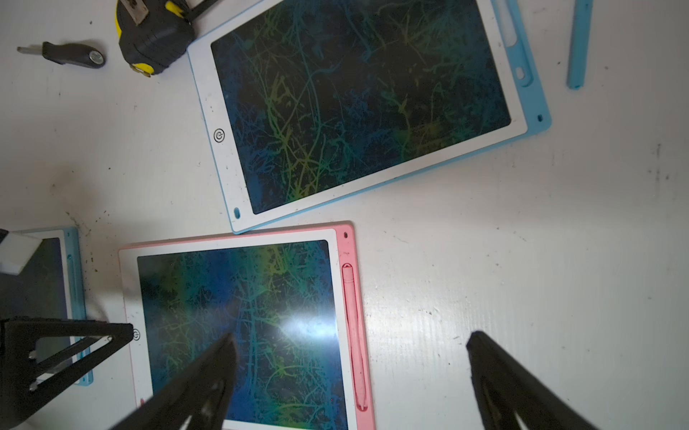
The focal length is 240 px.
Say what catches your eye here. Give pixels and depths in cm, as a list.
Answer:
- pink-framed writing tablet (239,316): 23.9 cm
- pink stylus (352,335): 21.2 cm
- blue stylus (578,45): 16.8 cm
- back blue-framed tablet (354,104): 20.6 cm

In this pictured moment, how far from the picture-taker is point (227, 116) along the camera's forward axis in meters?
0.24

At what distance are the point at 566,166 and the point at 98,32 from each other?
482mm

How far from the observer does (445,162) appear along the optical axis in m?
0.19

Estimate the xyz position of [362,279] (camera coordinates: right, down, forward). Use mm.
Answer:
(14, 54, 211)

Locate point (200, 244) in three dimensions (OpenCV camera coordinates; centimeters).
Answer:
(-15.1, 3.0, 24.9)

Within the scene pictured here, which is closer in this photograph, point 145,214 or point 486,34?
point 486,34

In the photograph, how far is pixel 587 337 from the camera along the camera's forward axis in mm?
172

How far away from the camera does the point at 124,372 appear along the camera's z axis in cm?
27.8

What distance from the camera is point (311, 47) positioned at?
0.702 ft

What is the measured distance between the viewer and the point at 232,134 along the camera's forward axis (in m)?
0.24

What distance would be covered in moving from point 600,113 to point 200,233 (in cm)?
34.8

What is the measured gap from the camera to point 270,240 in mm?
229

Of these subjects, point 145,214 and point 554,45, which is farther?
point 145,214

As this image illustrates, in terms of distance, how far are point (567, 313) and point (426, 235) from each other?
11.0 cm

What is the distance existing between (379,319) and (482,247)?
0.10 m

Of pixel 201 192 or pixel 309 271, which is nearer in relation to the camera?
pixel 309 271

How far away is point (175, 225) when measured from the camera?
0.26 meters
